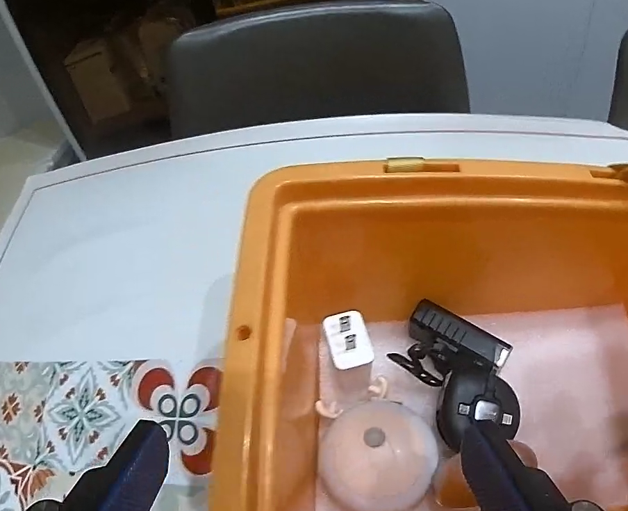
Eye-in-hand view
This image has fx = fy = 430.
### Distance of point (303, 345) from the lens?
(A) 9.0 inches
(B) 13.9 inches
(A) 9.0 inches

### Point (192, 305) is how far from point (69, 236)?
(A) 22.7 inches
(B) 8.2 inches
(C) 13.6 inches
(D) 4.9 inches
(B) 8.2 inches

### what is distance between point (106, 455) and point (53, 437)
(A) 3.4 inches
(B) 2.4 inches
(B) 2.4 inches

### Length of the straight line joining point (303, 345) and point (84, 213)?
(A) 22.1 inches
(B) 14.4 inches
(B) 14.4 inches

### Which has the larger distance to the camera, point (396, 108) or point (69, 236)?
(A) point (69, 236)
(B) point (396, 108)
(B) point (396, 108)

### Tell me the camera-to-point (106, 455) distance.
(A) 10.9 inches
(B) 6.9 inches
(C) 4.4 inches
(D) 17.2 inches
(A) 10.9 inches

